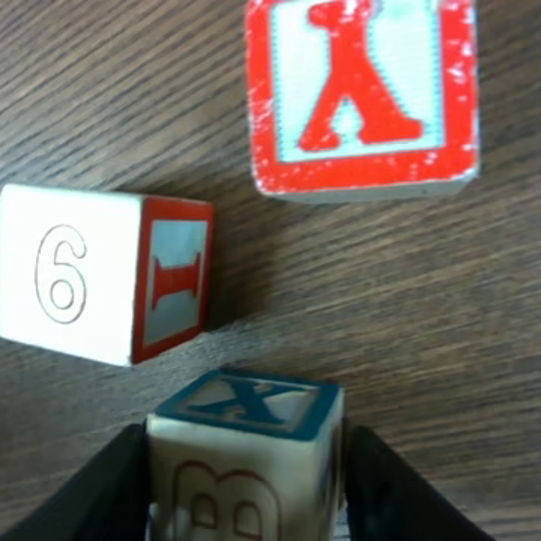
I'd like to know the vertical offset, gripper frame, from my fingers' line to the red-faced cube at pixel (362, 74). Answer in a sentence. Relative to where the jaws point in the wrist view, the red-faced cube at pixel (362, 74) is 2.7 in up.
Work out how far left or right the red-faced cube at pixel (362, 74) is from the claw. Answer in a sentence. The arm's lateral step to align the jaws with the red-faced cube at pixel (362, 74) is 0.6 in right.
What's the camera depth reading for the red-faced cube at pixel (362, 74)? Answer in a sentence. The distance between the camera and the red-faced cube at pixel (362, 74) comes out to 2.6 in.
